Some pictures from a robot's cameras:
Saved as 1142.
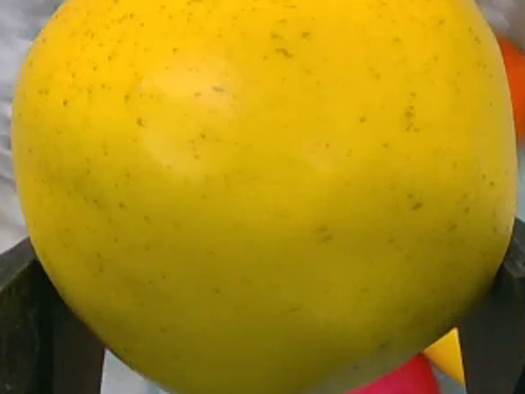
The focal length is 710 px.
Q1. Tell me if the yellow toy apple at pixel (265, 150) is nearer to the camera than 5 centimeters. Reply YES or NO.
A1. NO

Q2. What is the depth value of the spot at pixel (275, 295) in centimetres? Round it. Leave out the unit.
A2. 9

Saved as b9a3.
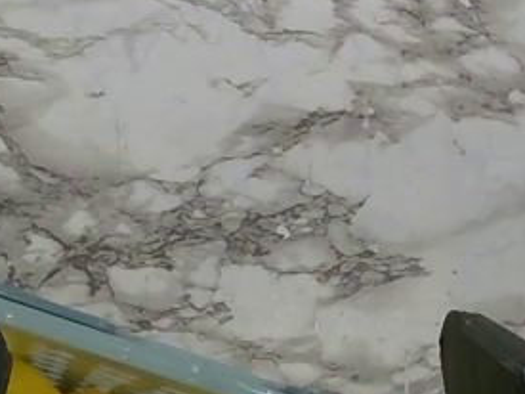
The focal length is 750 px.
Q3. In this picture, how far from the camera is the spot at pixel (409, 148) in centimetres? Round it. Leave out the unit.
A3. 46

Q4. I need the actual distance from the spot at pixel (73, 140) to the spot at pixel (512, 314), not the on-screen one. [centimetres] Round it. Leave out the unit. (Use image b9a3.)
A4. 28

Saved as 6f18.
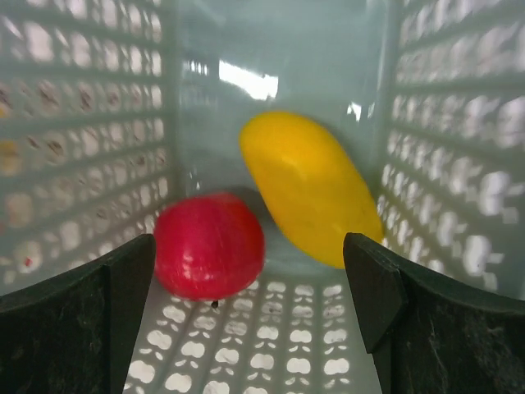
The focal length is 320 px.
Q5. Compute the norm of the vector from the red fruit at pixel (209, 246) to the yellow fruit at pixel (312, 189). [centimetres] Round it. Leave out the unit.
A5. 7

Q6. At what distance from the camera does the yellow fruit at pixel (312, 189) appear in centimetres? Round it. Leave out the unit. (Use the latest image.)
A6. 20

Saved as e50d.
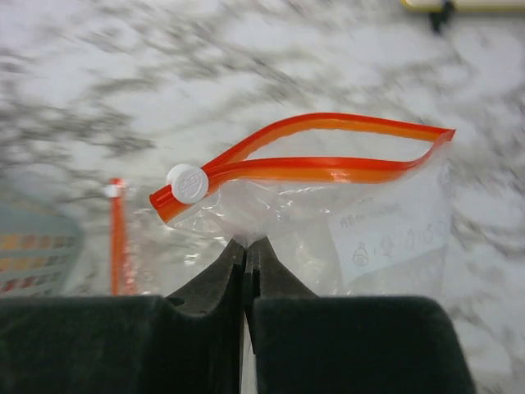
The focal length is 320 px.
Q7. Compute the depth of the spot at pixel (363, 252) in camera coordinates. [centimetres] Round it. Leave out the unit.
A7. 37

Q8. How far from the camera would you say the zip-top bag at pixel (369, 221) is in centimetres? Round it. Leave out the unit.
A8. 37

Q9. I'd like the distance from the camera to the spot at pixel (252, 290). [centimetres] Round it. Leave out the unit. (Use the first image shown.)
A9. 9

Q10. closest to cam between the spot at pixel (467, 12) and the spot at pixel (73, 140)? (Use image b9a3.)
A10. spot at pixel (73, 140)

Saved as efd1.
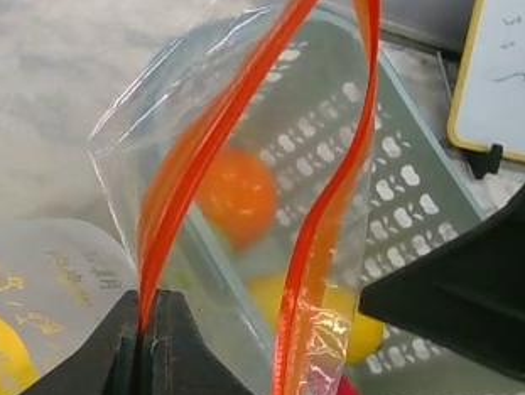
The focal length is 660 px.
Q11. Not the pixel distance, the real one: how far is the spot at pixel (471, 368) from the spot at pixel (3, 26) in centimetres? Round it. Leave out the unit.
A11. 41

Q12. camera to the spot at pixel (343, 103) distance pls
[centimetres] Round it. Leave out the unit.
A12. 45

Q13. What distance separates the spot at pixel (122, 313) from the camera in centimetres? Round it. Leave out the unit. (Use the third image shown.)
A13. 11

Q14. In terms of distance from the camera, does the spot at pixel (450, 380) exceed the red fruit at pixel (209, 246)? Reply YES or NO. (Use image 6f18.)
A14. NO

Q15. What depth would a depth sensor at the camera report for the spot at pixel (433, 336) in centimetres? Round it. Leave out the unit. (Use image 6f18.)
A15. 7

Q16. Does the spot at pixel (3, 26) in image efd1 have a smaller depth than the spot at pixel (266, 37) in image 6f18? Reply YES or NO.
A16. NO

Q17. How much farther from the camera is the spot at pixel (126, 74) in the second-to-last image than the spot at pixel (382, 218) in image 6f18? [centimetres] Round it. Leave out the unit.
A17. 26

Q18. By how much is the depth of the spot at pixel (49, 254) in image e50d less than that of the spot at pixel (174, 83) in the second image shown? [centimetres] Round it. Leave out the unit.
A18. 9

